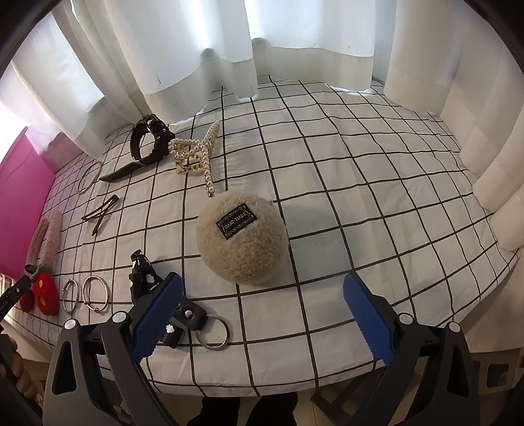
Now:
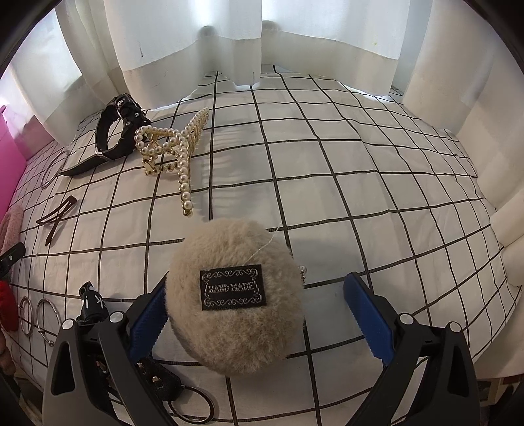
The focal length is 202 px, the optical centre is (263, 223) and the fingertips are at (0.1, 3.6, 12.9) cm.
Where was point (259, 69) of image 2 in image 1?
[256, 83]
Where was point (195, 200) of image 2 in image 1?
[216, 188]
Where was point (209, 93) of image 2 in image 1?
[218, 107]
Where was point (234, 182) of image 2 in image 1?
[242, 173]
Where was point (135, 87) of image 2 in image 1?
[156, 107]
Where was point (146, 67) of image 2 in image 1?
[165, 91]
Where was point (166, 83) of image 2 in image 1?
[182, 102]
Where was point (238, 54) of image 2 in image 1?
[237, 74]
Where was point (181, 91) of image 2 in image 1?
[195, 107]
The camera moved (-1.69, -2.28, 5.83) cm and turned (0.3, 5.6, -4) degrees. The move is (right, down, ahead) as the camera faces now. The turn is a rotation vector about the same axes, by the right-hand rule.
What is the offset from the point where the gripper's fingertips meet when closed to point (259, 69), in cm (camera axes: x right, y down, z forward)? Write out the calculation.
Match in image 1: (256, 83)
Lens distortion: too large to triangulate
Depth by eye ≈ 20.3 cm
Right of the camera ≈ -0.4 cm
Down from the camera ≈ -19.6 cm
From the fingertips = (right, down, depth) - fingertips = (-0.4, -19.6, 20.3) - (0.1, 3.6, 12.9) = (-0.5, -23.2, 7.4) cm
Between the fingers? no
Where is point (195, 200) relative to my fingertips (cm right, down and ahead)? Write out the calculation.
Match in image 1: (216, 188)
Lens distortion: small
With the camera's turn undone = (216, 188) rotated by (-0.3, -5.6, 4) degrees = (197, 184)
Disparity in y = 184 - 200 = -16 px
Pixels from centre = 184 - 223 = -39 px
Depth = (focal length · move down - pixels from centre · move ahead) / disparity = (202 · (-2.28) - (-39) · 5.83) / (-16) = (-460.56 - (-227.37)) / (-16) = -233.19 / (-16) = 14.6 cm
Right of the camera ≈ -5.1 cm
Down from the camera ≈ -1.7 cm
From the fingertips = (right, down, depth) - fingertips = (-5.1, -1.7, 14.6) - (0.1, 3.6, 12.9) = (-5.2, -5.3, 1.7) cm
Between the fingers? no
